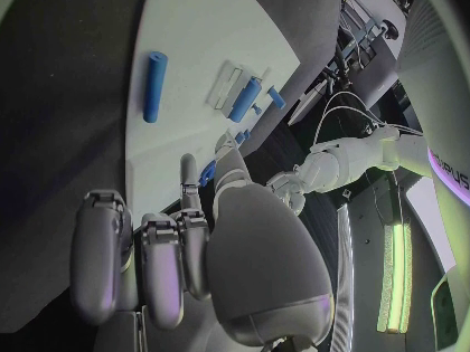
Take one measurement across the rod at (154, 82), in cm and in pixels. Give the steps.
Actual size ≈ 4.9 cm
Opposite edges: (151, 122), (158, 51)
Size in pixels = √((158 − 151)² + (122 − 51)²) = 71 px
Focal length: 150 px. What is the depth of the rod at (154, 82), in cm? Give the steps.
Distance = focal length × actual size ÷ size in pixels = 150 × 4.9 ÷ 71 = 10.4 cm
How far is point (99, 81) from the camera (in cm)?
7.4
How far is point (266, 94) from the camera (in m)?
0.29
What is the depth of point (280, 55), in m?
0.21
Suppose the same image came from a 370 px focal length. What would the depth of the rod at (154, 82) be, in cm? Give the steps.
Distance = focal length × actual size ÷ size in pixels = 370 × 4.9 ÷ 71 = 25.5 cm
